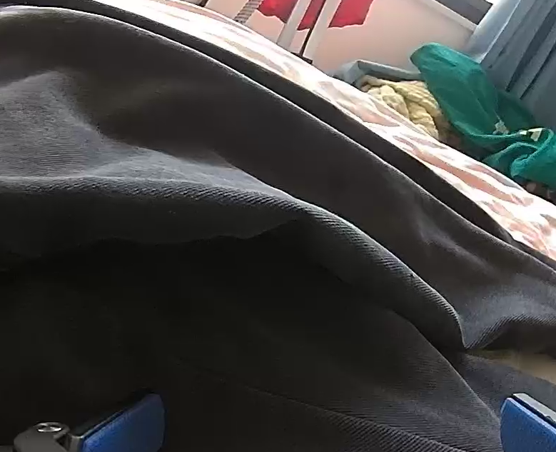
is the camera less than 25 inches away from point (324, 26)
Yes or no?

No

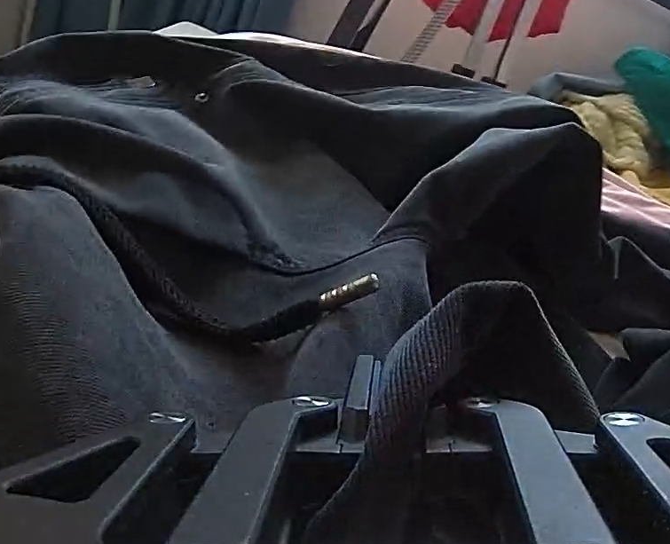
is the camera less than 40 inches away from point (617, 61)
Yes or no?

No

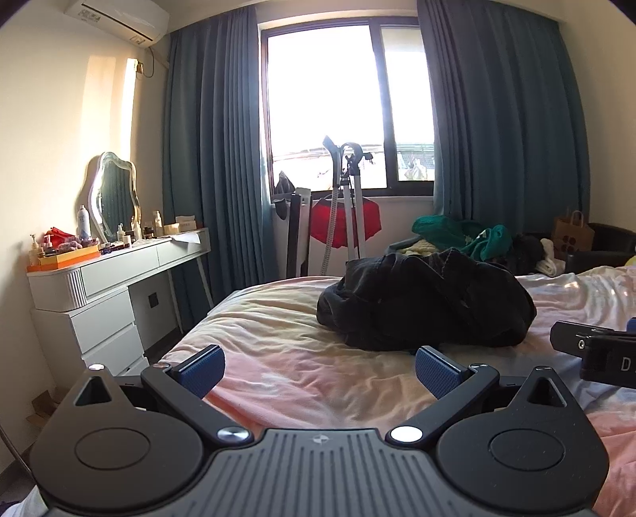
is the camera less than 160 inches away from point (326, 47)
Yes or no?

Yes

